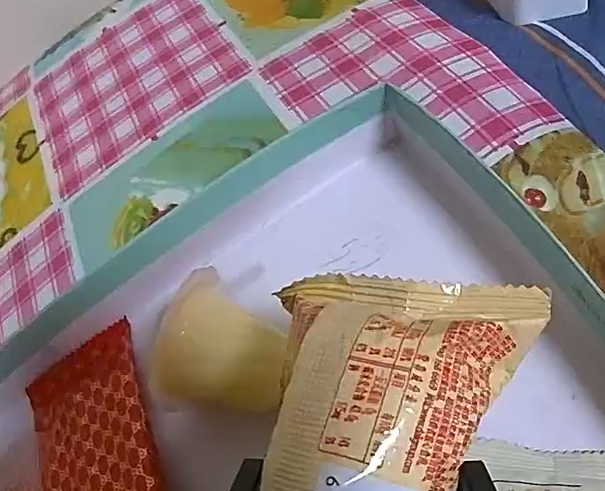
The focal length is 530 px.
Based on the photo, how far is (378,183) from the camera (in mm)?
203

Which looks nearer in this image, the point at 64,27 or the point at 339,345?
the point at 339,345

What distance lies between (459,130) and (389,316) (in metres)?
0.12

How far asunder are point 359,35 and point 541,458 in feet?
0.70

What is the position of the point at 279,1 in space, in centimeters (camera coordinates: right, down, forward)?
(-1.6, -14.8, 29.7)

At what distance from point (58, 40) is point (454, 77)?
29.8cm

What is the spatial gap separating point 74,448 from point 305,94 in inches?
7.16

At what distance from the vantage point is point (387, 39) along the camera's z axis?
0.814 feet

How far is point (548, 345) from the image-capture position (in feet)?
0.50

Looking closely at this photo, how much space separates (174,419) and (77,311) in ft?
0.20

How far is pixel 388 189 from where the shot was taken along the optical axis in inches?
7.88

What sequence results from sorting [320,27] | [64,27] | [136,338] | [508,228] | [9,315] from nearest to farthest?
[508,228]
[136,338]
[9,315]
[320,27]
[64,27]

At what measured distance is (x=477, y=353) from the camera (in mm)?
103

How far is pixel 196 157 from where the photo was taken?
24.8 centimetres

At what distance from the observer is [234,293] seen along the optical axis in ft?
0.65

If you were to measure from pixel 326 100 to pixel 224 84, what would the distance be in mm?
61

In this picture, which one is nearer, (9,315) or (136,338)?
(136,338)

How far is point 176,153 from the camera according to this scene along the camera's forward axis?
0.25 metres

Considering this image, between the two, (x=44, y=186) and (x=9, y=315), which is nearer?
(x=9, y=315)

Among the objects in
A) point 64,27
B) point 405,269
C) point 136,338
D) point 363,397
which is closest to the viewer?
point 363,397

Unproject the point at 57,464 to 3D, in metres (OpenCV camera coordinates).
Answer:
(-0.094, 0.077, 0.171)

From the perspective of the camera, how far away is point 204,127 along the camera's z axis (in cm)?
25.6

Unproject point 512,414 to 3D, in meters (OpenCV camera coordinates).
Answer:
(0.063, 0.050, 0.145)
